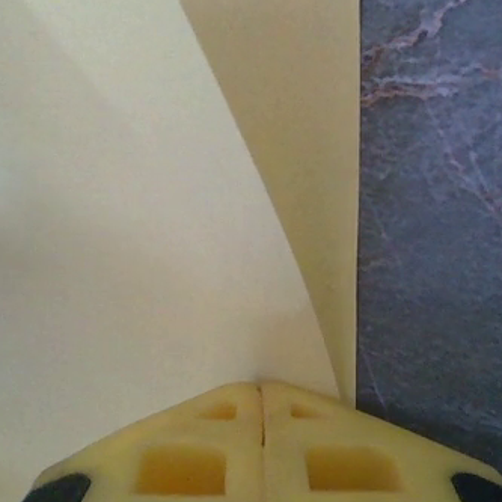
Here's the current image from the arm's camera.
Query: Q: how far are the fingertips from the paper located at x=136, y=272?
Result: Something like 3.2 centimeters.
